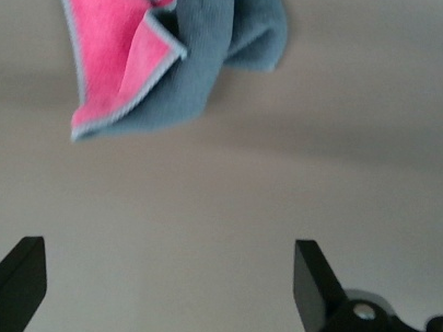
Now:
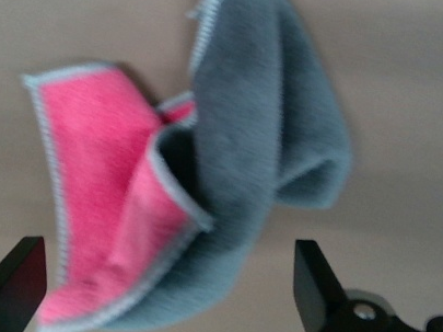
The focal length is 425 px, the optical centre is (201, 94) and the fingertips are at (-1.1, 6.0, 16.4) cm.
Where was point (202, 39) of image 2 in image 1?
out of view
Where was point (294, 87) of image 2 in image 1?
out of view
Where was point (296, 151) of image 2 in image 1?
[247, 21]
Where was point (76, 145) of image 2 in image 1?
[90, 20]
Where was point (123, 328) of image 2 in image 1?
[127, 127]
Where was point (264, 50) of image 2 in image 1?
out of view
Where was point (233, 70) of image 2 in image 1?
out of view
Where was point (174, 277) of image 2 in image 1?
[162, 91]
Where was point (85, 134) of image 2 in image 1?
[98, 11]
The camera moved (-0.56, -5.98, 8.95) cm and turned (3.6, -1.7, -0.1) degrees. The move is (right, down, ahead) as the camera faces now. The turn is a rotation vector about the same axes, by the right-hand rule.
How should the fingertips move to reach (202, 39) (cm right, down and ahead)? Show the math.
In image 1: out of view, so can't triangulate
Estimated depth ≈ 20.0 cm
Right of the camera = (x - centre x) * depth / focal length = (202 - 201) * 20.0 / 425 = 0.0 cm
Down from the camera = (y - centre y) * depth / focal length = (39 - 94) * 20.0 / 425 = -2.6 cm
Offset = (right, down, depth) - fingertips = (0.0, -2.6, 20.0) - (-1.1, 6.0, 16.4) = (1.1, -8.6, 3.6) cm
Between the fingers? no
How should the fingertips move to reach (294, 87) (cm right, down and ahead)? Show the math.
In image 1: out of view, so can't triangulate
Estimated depth ≈ 20.6 cm
Right of the camera = (x - centre x) * depth / focal length = (294 - 201) * 20.6 / 425 = 4.5 cm
Down from the camera = (y - centre y) * depth / focal length = (87 - 94) * 20.6 / 425 = -0.3 cm
Offset = (right, down, depth) - fingertips = (4.5, -0.3, 20.6) - (-1.1, 6.0, 16.4) = (5.6, -6.3, 4.2) cm
Between the fingers? no
